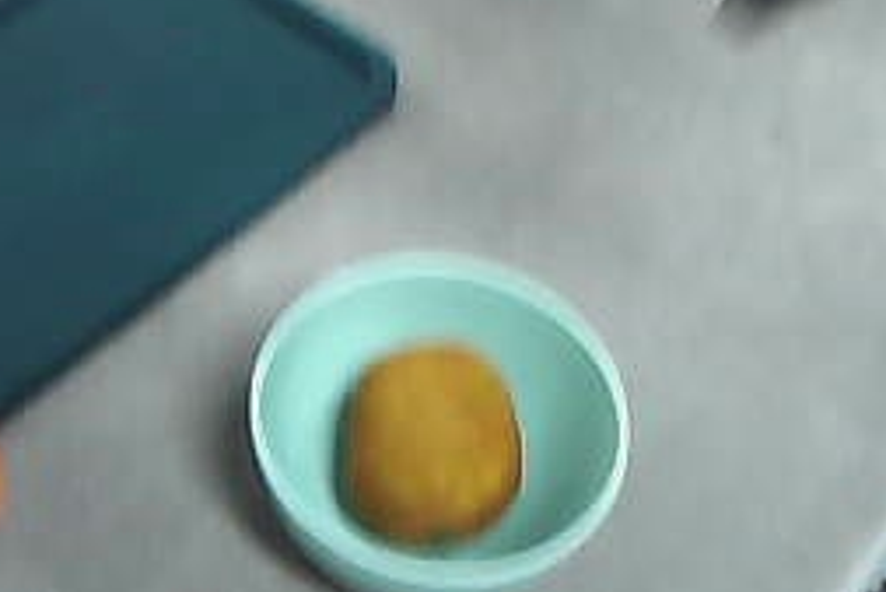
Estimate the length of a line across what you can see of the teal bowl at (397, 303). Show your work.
Real span ≈ 12.2 cm
Opposite edges: (358, 262), (520, 585)
Apparent span = √((520 - 358)² + (585 - 262)²) = 361 px
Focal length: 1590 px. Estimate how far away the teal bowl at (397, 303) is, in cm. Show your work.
Depth = focal length · real span / apparent span = 1590 · 12.2 / 361 = 53.7 cm
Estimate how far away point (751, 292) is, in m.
0.616
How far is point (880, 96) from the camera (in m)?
0.693
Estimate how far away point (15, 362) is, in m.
0.561
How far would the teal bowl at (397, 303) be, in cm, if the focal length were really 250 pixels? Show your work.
Depth = focal length · real span / apparent span = 250 · 12.2 / 361 = 8.4 cm
